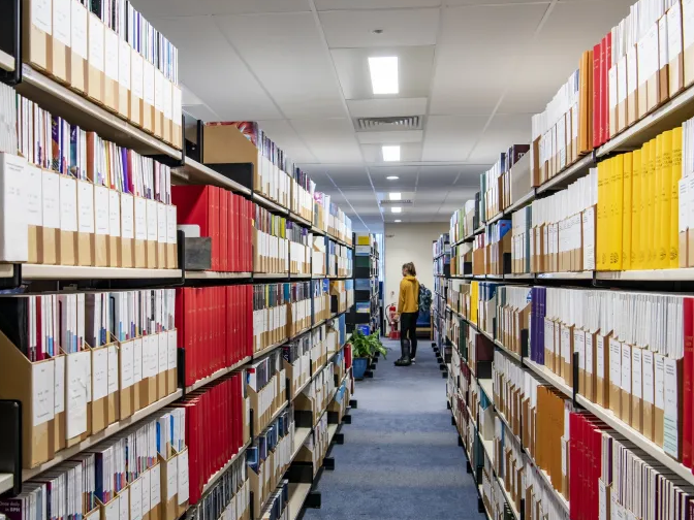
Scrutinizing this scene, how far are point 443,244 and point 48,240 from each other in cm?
944

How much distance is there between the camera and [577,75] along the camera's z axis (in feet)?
7.28

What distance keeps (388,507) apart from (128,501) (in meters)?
3.04

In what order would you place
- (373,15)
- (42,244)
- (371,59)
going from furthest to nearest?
(371,59) → (373,15) → (42,244)

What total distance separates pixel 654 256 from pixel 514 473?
196cm

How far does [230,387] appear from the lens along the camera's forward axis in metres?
2.55

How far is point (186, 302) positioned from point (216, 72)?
9.18ft

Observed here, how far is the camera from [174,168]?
219 centimetres

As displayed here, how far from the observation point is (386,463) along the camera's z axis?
535 cm

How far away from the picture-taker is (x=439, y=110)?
216 inches

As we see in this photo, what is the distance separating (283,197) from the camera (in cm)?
375

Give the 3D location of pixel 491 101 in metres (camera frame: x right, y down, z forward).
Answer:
(1.18, -1.30, 5.22)

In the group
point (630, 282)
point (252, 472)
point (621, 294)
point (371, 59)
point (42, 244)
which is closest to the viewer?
point (42, 244)

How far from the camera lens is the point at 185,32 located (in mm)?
3668

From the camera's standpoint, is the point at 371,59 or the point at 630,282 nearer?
the point at 630,282

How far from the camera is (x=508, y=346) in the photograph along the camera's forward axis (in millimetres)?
3417

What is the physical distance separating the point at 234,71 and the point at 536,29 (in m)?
2.01

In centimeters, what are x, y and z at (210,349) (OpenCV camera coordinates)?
(-51, 33, 233)

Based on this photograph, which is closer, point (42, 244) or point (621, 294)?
point (42, 244)

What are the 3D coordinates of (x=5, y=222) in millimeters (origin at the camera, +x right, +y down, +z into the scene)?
(-612, -68, 1106)

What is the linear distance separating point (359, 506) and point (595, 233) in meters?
3.08

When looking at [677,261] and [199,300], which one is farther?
[199,300]

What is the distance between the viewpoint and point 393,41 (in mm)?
3865
